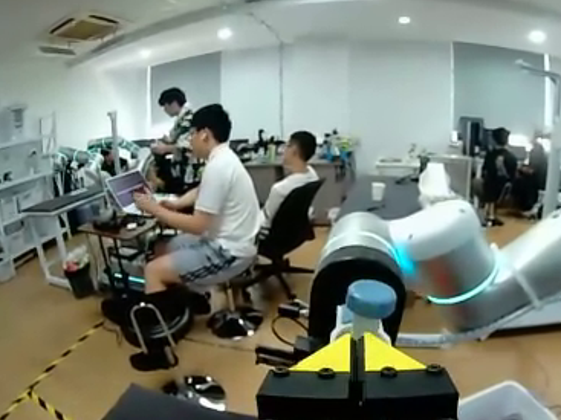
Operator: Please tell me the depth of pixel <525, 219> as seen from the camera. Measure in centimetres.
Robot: 341 cm
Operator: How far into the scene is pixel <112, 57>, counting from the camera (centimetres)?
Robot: 416 cm
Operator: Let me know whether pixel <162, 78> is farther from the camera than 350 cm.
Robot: Yep
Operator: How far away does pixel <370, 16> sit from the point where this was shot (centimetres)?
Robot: 330 cm
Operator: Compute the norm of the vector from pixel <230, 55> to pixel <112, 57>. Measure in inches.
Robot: 78 in
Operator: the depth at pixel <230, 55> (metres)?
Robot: 4.97 m
